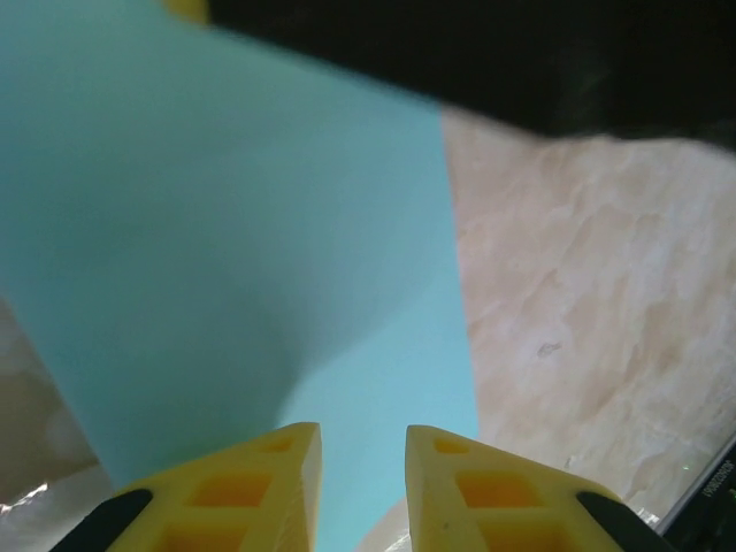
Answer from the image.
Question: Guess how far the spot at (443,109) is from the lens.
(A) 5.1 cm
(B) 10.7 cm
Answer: (B) 10.7 cm

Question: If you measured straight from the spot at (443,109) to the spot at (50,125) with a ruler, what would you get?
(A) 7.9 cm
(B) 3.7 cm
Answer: (A) 7.9 cm

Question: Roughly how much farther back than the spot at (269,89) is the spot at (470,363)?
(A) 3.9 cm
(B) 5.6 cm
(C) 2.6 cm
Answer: (B) 5.6 cm

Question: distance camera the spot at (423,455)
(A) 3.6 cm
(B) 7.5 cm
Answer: (B) 7.5 cm

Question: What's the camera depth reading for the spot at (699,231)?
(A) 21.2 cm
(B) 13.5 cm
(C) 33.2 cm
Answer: (A) 21.2 cm

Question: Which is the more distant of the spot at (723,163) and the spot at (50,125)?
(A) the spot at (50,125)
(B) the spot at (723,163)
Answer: (B) the spot at (723,163)

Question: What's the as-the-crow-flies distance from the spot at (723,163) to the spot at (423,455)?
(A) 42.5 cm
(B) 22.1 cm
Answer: (B) 22.1 cm

